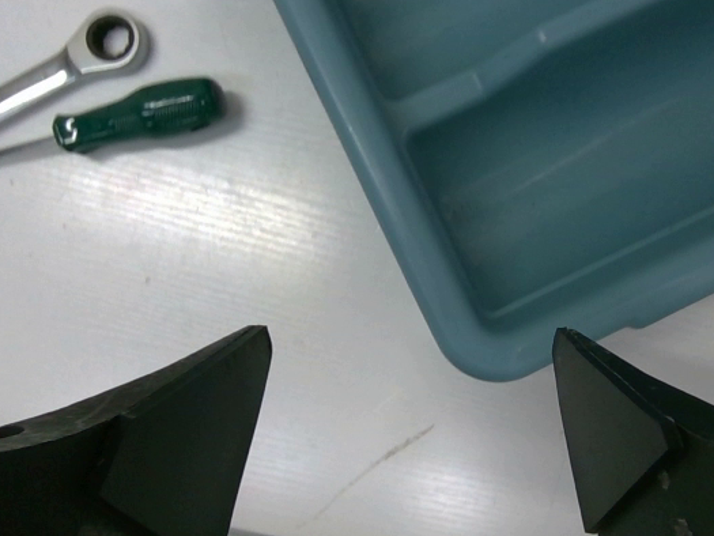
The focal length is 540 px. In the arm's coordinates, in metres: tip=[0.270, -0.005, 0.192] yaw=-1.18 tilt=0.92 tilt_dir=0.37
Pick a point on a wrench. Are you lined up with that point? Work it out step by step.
Wrench: pixel (86, 57)
Where the gripper would land if lowered vertically: (414, 318)
Offset right in the image ≈ -0.195 m
Offset up in the image ≈ 0.153 m
Image right, in the arm's axes = (cos(yaw), sin(yaw)) = (cos(-1.18), sin(-1.18)) = (0.381, -0.925)
Image up, in the arm's axes = (-sin(yaw), cos(yaw)) = (0.925, 0.381)
Move = offset right * image right + offset up * image up = -0.195 * (0.381, -0.925) + 0.153 * (0.925, 0.381) = (0.067, 0.239) m
Target = tip + move = (0.270, -0.005) + (0.067, 0.239) = (0.337, 0.234) m
Length of the move = sqrt(0.067^2 + 0.239^2) = 0.248 m
Lined up (within 0.02 m)? 0.248 >= 0.02, so no
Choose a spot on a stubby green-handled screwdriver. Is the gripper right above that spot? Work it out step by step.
Stubby green-handled screwdriver: pixel (174, 106)
Where the gripper would land if lowered vertically: (414, 318)
Offset right in the image ≈ -0.134 m
Offset up in the image ≈ 0.118 m
Image right, in the arm's axes = (cos(yaw), sin(yaw)) = (cos(-1.18), sin(-1.18)) = (0.381, -0.925)
Image up, in the arm's axes = (-sin(yaw), cos(yaw)) = (0.925, 0.381)
Move = offset right * image right + offset up * image up = -0.134 * (0.381, -0.925) + 0.118 * (0.925, 0.381) = (0.058, 0.169) m
Target = tip + move = (0.270, -0.005) + (0.058, 0.169) = (0.328, 0.164) m
Length of the move = sqrt(0.058^2 + 0.169^2) = 0.179 m
Lined up (within 0.02 m)? 0.179 >= 0.02, so no
